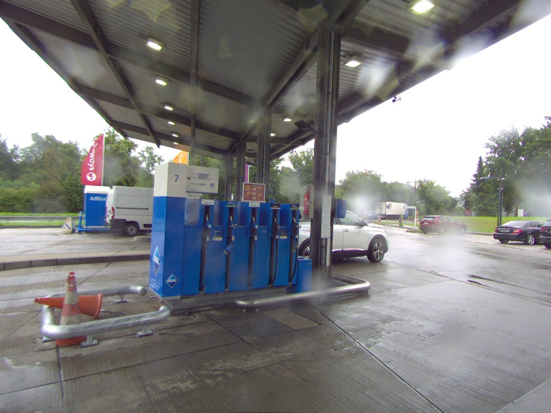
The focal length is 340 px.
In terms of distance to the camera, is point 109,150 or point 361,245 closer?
point 361,245

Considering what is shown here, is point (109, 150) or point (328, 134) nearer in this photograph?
point (328, 134)

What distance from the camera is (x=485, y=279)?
25.5 feet

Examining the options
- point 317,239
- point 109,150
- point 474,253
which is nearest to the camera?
point 317,239

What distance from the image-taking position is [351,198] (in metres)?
75.2

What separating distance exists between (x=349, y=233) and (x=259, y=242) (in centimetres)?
470

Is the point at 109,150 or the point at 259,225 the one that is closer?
the point at 259,225

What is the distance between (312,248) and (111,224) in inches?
525

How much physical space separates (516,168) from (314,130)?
52913 millimetres

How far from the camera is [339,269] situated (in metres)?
8.69

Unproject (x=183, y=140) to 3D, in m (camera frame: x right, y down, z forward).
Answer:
(-5.97, -4.12, 21.72)

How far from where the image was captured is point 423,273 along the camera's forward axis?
8084 millimetres

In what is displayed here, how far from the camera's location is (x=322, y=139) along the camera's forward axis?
6437mm

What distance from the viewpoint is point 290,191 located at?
60.1 m

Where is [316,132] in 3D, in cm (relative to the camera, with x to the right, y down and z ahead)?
(76, -134, 643)

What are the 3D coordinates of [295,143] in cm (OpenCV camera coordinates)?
(125, -377, 2123)

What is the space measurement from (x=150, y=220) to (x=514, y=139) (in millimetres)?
56647

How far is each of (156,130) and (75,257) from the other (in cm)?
1381

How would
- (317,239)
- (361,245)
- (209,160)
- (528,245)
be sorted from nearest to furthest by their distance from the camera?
(317,239) → (361,245) → (528,245) → (209,160)

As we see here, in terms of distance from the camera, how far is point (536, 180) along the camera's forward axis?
48894 mm

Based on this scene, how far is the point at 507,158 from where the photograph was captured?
52329 mm

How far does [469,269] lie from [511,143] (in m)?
51.2

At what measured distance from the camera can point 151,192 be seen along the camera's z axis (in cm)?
487
